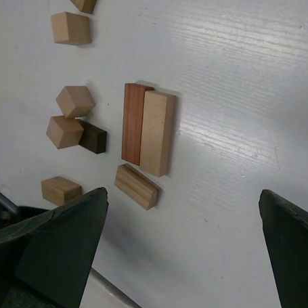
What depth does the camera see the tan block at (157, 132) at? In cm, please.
27.9 cm
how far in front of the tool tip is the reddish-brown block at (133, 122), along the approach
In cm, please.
13.9 cm
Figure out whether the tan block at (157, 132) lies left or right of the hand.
Left
